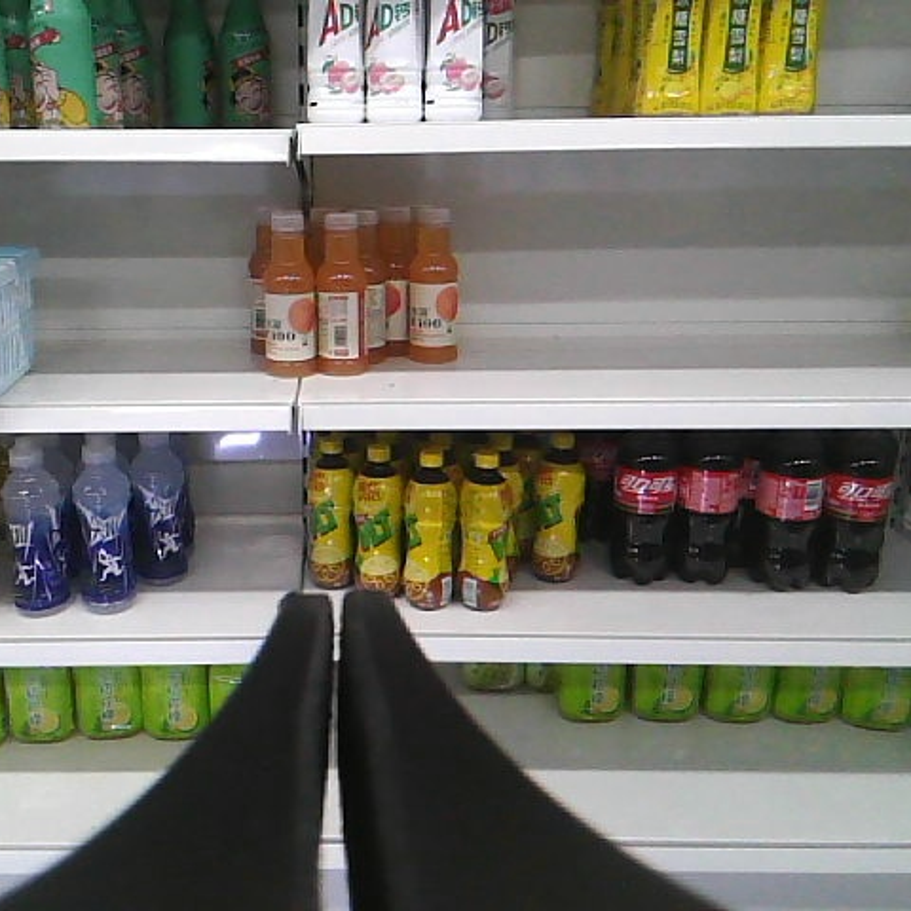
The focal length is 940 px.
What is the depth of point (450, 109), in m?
1.027
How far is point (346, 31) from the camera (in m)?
1.013
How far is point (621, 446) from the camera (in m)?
1.234
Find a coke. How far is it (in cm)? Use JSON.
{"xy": [644, 488], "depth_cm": 120.6}
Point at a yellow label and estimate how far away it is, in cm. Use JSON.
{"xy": [796, 57], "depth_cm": 100.7}
